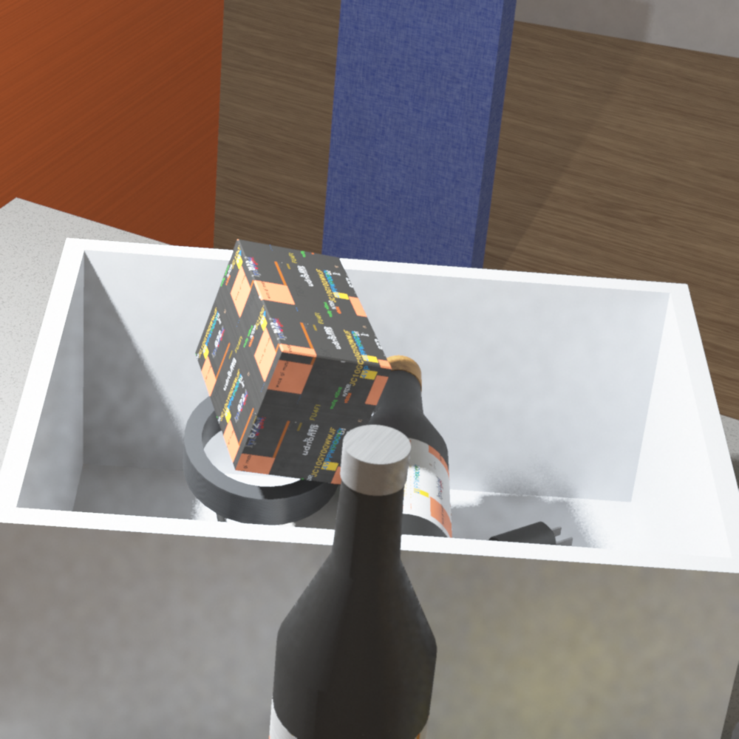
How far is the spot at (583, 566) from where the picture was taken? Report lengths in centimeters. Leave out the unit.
104.0

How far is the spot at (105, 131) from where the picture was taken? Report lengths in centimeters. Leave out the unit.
226.8

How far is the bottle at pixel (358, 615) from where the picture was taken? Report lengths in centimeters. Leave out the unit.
90.7

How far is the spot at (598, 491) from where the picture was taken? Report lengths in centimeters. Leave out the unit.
136.9

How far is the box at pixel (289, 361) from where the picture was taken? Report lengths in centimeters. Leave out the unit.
110.7

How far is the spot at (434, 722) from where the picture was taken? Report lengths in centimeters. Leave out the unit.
109.9

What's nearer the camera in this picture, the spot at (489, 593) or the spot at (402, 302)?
spot at (489, 593)

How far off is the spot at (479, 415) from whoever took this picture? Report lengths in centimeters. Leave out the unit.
133.6

